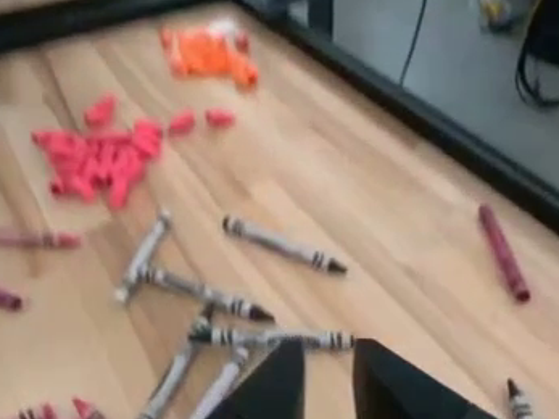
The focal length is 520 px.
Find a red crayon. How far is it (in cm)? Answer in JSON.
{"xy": [488, 221], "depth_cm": 35.7}
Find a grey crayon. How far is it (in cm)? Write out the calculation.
Position in the image: (239, 229)
Edges: (222, 221), (346, 272)
Span in pixels = sqrt((346 - 222)^2 + (272 - 221)^2) = 134 px
Real span ≈ 9.2 cm
Depth = focal length * real span / span in pixels = 520 * 9.2 / 134 = 35.7 cm
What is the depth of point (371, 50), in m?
2.41
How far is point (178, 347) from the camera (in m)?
0.29
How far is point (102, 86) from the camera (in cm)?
49.7
